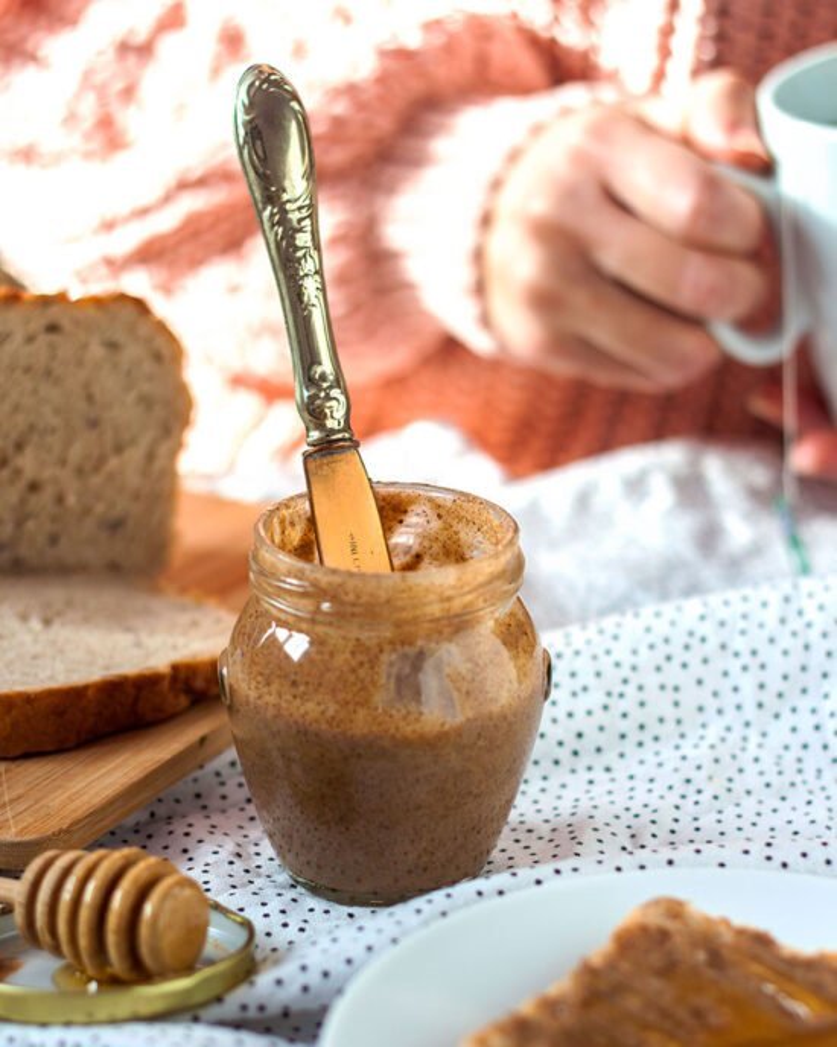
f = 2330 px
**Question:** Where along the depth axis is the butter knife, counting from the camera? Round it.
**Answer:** 57 centimeters from the camera.

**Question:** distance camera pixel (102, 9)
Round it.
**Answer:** About 97 centimeters from the camera.

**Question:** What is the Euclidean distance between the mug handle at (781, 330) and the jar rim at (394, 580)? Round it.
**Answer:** Approximately 27 centimeters.

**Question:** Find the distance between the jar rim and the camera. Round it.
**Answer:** 54 centimeters from the camera.

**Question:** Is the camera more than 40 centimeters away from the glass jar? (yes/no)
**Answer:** Yes.

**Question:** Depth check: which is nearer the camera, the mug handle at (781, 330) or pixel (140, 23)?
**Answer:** The mug handle at (781, 330) is closer.

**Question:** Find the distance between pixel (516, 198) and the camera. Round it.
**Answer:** I'd estimate 87 centimeters.

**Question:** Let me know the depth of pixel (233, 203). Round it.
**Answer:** 95 centimeters.

